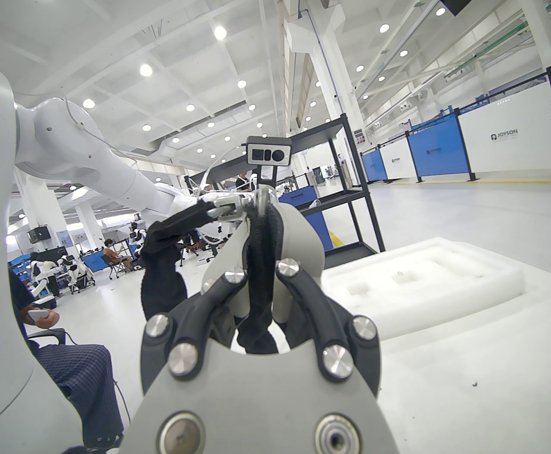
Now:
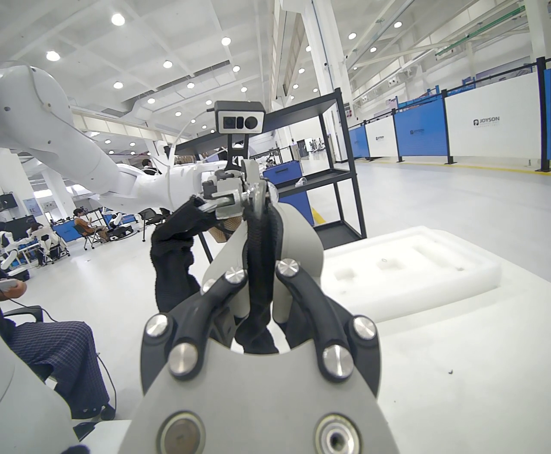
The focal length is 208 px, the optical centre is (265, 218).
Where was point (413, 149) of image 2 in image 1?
[431, 169]
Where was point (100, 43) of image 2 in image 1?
[131, 92]
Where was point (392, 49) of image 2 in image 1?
[401, 76]
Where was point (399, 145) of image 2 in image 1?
[417, 165]
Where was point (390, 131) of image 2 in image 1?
[406, 153]
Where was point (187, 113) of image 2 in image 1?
[207, 149]
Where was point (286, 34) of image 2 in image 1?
[297, 73]
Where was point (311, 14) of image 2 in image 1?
[319, 53]
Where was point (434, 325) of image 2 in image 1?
[457, 336]
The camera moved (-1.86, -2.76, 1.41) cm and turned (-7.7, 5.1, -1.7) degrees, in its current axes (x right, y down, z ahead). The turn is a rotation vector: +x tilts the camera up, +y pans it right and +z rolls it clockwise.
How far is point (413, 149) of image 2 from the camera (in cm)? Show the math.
Match in image 1: (431, 169)
Lens distortion: too large to triangulate
Depth ≈ 381.8 cm
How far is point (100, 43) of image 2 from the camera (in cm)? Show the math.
Match in image 1: (131, 92)
Lens distortion: too large to triangulate
Depth ≈ 330.6 cm
